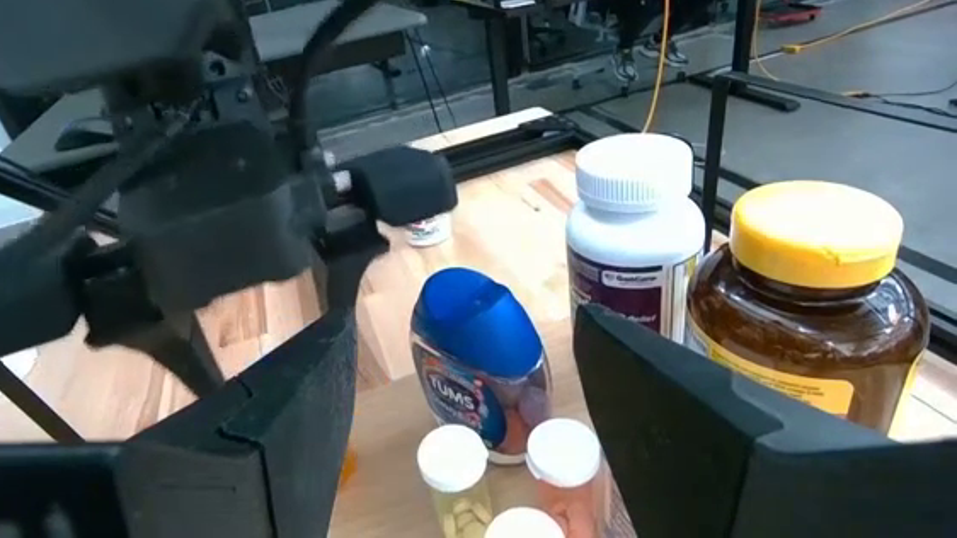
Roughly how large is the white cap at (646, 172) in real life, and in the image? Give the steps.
Actual span ≈ 4.8 cm
Edge pixels: (578, 172), (692, 172)
Span in pixels = 692 - 578 = 114 px
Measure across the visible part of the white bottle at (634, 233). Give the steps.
Actual span ≈ 5.9 cm
Edge pixels: (567, 224), (702, 242)
Span in pixels = √((702 - 567)² + (242 - 224)²) = 136 px
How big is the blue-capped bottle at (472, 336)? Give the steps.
Actual span ≈ 9.5 cm
Edge pixels: (450, 269), (514, 461)
Span in pixels = √((514 - 450)² + (461 - 269)²) = 202 px
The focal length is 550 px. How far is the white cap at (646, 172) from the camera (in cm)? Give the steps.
Depth = focal length × actual span / span in pixels = 550 × 4.8 / 114 = 23.2 cm
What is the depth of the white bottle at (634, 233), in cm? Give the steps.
Depth = focal length × actual span / span in pixels = 550 × 5.9 / 136 = 23.9 cm
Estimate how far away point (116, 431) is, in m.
0.396
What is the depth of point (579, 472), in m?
0.193
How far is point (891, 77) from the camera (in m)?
2.750
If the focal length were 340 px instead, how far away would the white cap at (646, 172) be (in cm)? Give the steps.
Depth = focal length × actual span / span in pixels = 340 × 4.8 / 114 = 14.3 cm
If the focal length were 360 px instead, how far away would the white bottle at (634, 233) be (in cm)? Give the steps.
Depth = focal length × actual span / span in pixels = 360 × 5.9 / 136 = 15.6 cm
